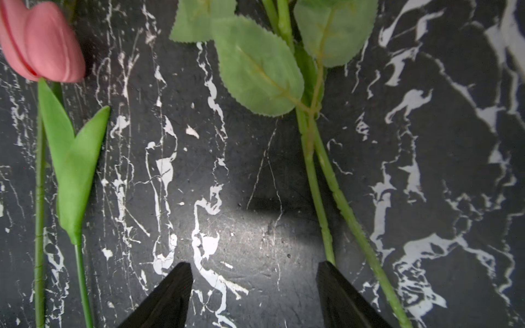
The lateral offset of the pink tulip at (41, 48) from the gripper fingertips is 137 mm to the left.
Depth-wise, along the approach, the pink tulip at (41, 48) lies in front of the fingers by 68 mm.
